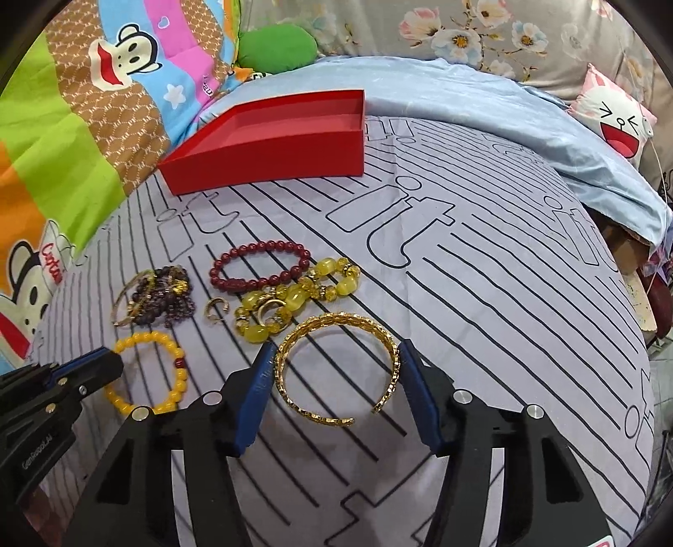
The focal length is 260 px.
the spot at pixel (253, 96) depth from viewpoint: 45.2 cm.
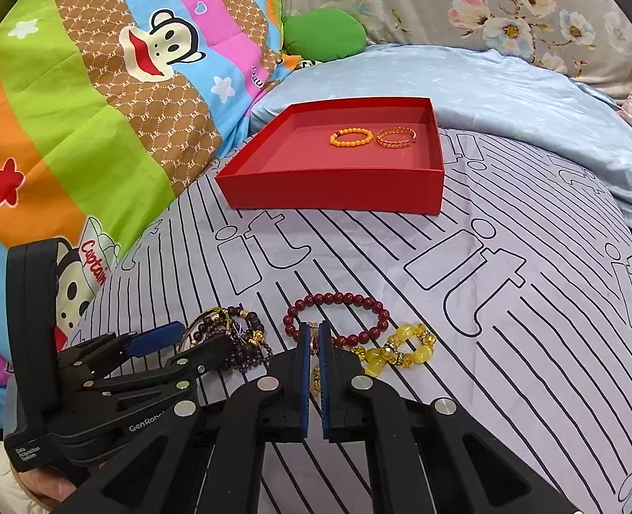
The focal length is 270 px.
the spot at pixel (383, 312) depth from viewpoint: 17.9 cm.
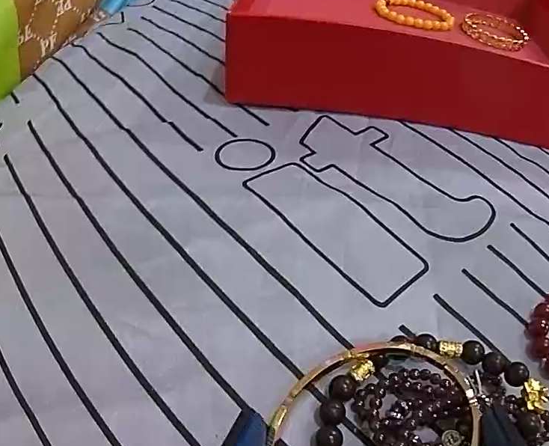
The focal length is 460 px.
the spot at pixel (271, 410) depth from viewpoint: 12.5 cm.
